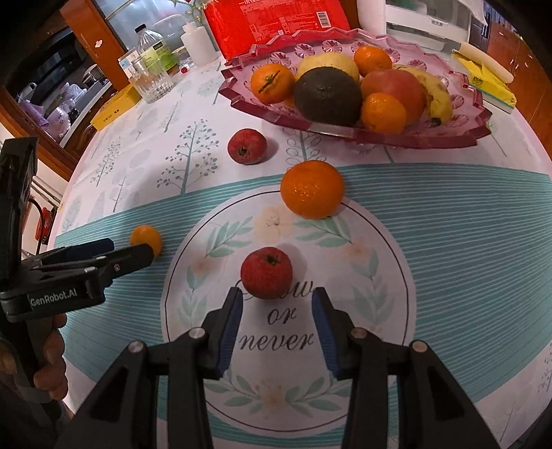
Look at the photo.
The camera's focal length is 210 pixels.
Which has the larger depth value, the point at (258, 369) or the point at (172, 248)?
the point at (172, 248)
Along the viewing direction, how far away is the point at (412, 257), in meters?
0.134 m
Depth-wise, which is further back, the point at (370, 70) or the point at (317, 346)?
the point at (370, 70)
